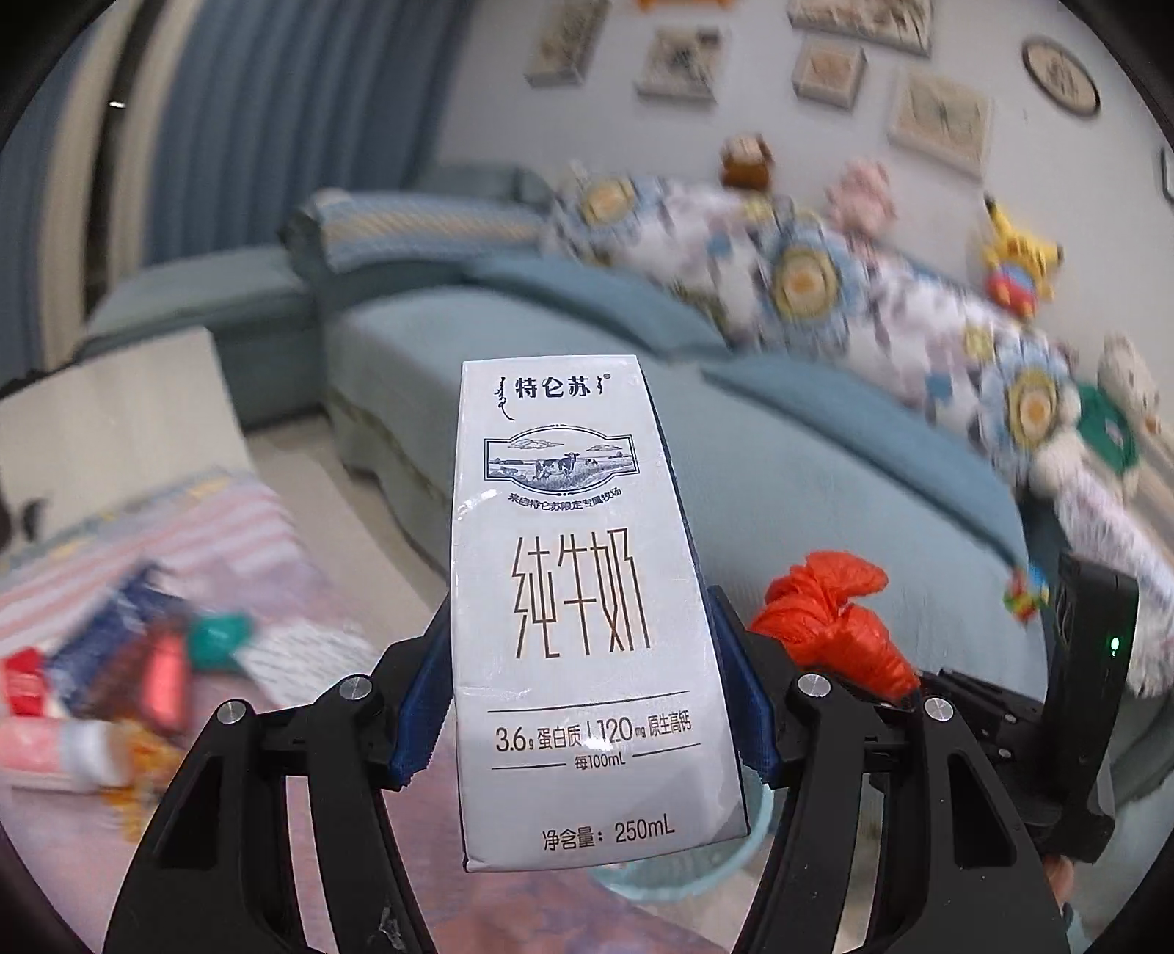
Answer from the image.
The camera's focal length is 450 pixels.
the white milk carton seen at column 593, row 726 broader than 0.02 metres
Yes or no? Yes
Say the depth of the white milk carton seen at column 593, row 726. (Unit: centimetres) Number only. 8.3
